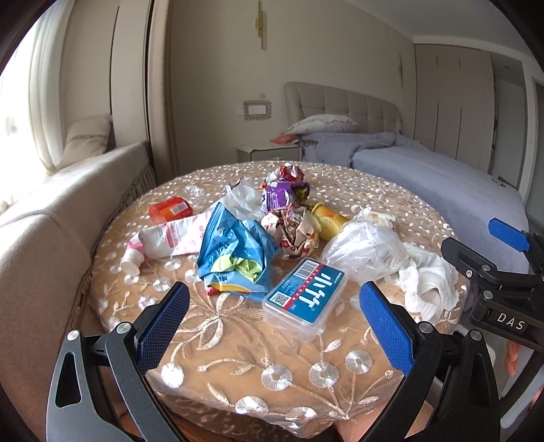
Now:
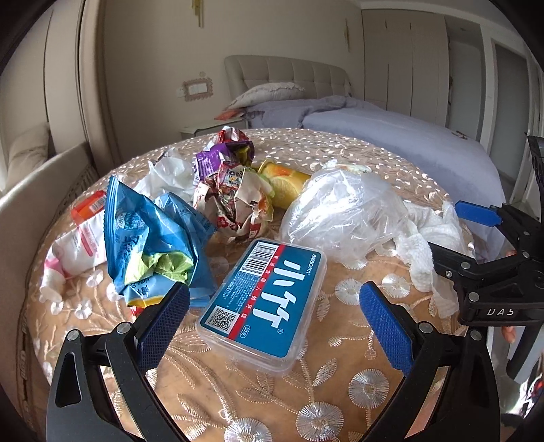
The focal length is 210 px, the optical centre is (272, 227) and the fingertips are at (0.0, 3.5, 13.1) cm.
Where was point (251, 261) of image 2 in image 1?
[301, 270]
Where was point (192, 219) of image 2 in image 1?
[267, 242]
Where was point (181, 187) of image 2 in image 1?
[250, 210]
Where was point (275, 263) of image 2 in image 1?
[315, 273]
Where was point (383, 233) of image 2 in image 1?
[388, 267]
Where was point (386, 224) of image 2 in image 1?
[392, 261]
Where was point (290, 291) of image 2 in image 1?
[322, 290]
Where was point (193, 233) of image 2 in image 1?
[266, 250]
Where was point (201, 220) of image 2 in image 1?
[272, 243]
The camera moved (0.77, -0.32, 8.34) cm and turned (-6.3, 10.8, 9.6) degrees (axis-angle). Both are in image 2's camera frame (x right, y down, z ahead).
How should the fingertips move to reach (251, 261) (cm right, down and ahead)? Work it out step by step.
In image 1: (301, 270)
Lens distortion: small
Without the rotation = (301, 270) rotated by (6.3, -10.8, -9.6) degrees = (266, 244)
Disparity in y = 244 - 261 = -17 px
Pixels from centre = 244 - 227 = 17 px
Depth = (focal length * move down - pixels from centre * move ahead) / disparity = (210 * (-0.32) - 17 * 8.34) / (-17) = (-67.2 - 141.78) / (-17) = -208.98 / (-17) = 12.3 cm
Right of the camera = (x - centre x) * depth / focal length = (251 - 272) * 12.3 / 210 = -1.2 cm
Down from the camera = (y - centre y) * depth / focal length = (261 - 227) * 12.3 / 210 = 2.0 cm
Offset = (right, down, depth) - fingertips = (-1.2, 2.0, 12.3) - (0.0, 3.5, 13.1) = (-1.2, -1.5, -0.8) cm
Would closing now pinch that exact spot? maybe
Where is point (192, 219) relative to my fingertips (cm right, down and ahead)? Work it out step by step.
In image 1: (267, 242)
Lens distortion: too large to triangulate
Depth ~ 13.3 cm
Right of the camera ~ -5.3 cm
Down from the camera ~ -0.5 cm
Offset = (right, down, depth) - fingertips = (-5.3, -0.5, 13.3) - (0.0, 3.5, 13.1) = (-5.3, -4.0, 0.2) cm
Would closing now pinch that exact spot? no
